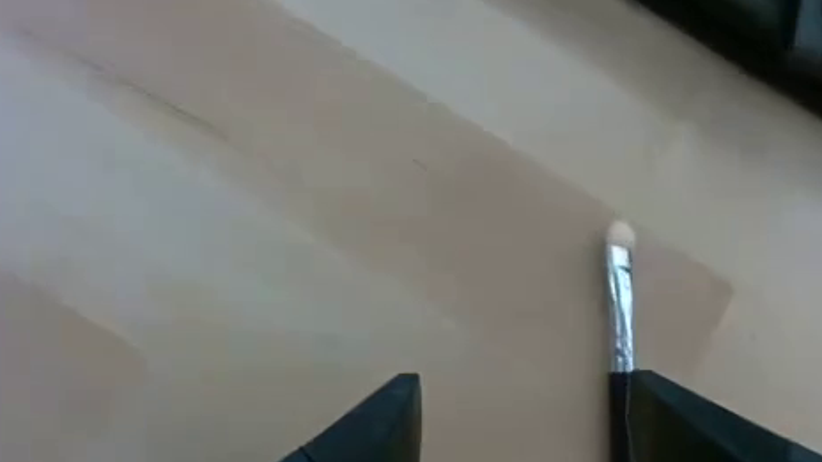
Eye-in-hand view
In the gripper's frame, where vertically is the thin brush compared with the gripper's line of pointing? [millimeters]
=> up: 20 mm
